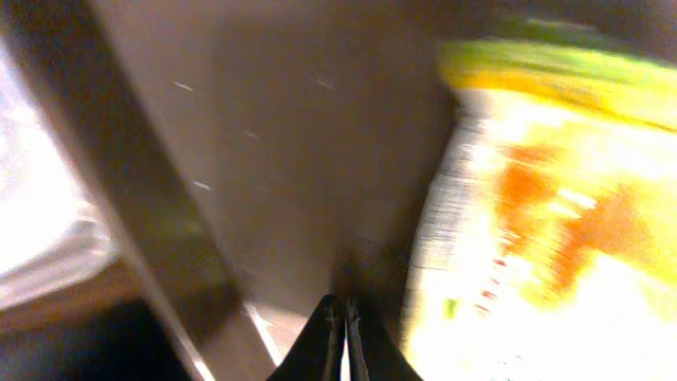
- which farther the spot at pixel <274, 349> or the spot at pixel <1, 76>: spot at pixel <274, 349>
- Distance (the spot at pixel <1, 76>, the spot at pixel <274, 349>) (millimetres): 99
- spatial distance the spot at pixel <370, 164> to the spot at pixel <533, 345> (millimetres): 58
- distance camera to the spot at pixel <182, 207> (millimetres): 92
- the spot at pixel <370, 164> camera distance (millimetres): 84
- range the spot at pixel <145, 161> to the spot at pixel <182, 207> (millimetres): 15
